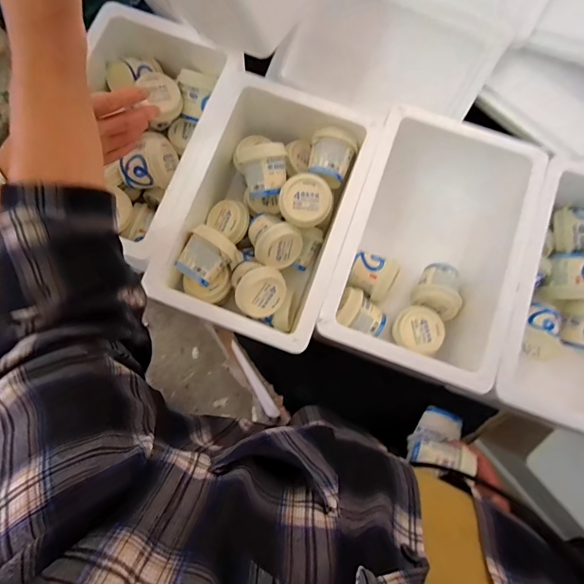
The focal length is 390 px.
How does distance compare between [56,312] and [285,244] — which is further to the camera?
[285,244]

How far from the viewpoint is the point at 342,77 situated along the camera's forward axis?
65.5cm

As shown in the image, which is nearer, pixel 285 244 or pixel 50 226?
pixel 50 226

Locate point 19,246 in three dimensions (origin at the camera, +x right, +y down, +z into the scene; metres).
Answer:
(-0.202, -0.034, 0.279)

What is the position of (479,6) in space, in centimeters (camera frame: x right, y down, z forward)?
(29.3, -45.0, 60.9)

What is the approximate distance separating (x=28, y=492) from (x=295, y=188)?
17.20 inches

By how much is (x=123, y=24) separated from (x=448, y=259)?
2.002ft

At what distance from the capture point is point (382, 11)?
2.023 ft

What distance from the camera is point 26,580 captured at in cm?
14.7

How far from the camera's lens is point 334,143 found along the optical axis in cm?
54.7

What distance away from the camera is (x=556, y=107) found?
0.67 metres

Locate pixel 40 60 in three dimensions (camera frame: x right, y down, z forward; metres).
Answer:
(-0.173, -0.159, 0.253)

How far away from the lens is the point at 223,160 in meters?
0.58

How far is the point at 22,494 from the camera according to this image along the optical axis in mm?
183

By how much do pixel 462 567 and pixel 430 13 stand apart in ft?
2.35

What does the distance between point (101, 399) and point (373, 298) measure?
42.4cm

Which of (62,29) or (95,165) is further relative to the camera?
(95,165)

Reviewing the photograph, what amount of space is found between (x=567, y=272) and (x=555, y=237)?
5.3cm

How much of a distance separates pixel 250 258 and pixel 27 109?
13.78 inches

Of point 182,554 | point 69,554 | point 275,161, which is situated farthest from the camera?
point 275,161

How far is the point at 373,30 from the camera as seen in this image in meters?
0.62

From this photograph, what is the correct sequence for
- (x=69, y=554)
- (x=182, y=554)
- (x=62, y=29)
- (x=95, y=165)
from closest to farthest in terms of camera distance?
1. (x=69, y=554)
2. (x=182, y=554)
3. (x=62, y=29)
4. (x=95, y=165)

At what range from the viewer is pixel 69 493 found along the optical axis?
0.19m
